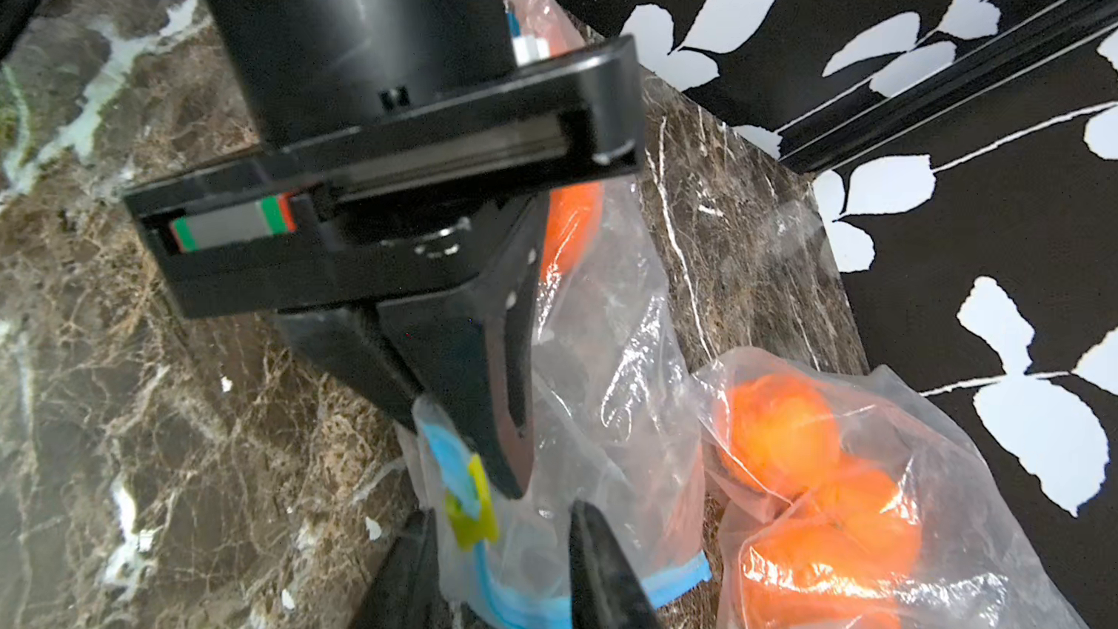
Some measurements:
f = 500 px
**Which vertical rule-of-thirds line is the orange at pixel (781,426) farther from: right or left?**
left

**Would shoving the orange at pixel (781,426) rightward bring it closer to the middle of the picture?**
no

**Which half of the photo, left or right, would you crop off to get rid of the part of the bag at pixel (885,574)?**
right

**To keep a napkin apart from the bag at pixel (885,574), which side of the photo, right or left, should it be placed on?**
left

